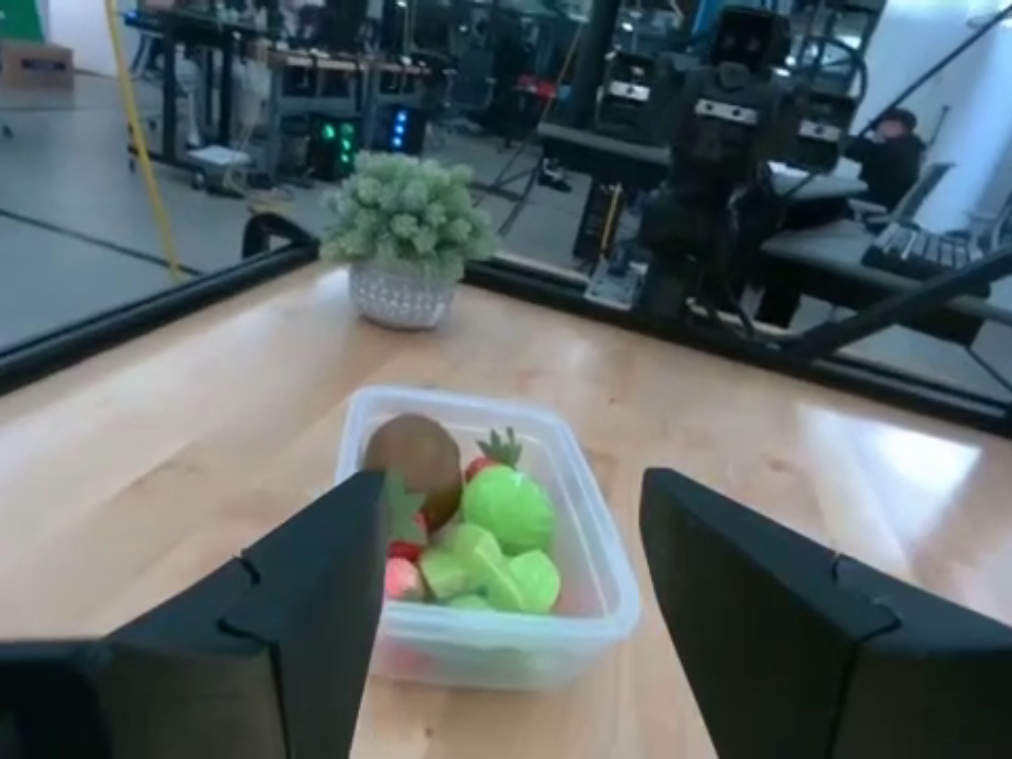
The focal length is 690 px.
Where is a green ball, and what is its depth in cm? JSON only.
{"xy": [507, 504], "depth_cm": 31.5}
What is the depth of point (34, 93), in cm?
434.8
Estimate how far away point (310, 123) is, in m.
3.87
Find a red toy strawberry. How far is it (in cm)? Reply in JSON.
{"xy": [407, 534], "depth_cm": 29.6}
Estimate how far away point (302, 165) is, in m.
3.96
